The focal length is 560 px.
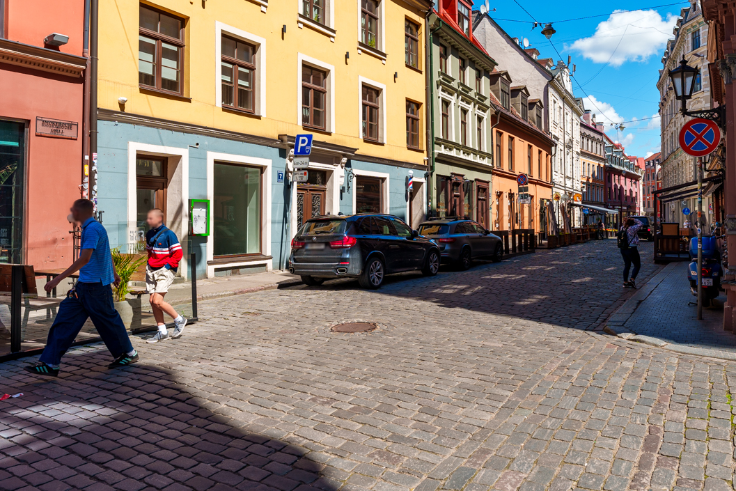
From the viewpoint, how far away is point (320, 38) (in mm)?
18260

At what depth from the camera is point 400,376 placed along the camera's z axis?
5.79m

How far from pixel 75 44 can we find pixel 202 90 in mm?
3216

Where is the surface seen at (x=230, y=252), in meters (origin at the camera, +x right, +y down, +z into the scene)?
(-3.69, 0.14, 16.12)

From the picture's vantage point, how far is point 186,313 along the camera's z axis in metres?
9.48

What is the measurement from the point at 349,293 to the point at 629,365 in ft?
23.3

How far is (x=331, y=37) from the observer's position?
18628mm

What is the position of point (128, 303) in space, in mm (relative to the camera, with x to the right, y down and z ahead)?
(-3279, 772, 8448)

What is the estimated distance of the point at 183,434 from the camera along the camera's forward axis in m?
4.50

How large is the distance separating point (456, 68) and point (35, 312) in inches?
923

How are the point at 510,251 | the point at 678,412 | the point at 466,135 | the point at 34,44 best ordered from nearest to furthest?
the point at 678,412 < the point at 34,44 < the point at 510,251 < the point at 466,135

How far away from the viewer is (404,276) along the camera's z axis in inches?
624

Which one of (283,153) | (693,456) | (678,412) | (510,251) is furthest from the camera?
(510,251)

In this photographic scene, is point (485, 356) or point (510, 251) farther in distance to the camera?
point (510, 251)

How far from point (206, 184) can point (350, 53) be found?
766 centimetres

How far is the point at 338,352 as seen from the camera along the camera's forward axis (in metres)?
6.90

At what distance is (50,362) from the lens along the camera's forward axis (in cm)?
620

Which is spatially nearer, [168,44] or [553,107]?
[168,44]

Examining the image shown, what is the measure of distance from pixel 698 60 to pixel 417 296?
33.9m

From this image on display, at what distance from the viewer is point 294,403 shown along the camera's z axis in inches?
199

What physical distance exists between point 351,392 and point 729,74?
6.61 meters

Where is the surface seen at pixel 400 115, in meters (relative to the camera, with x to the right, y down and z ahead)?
(1.35, -5.26, 22.28)
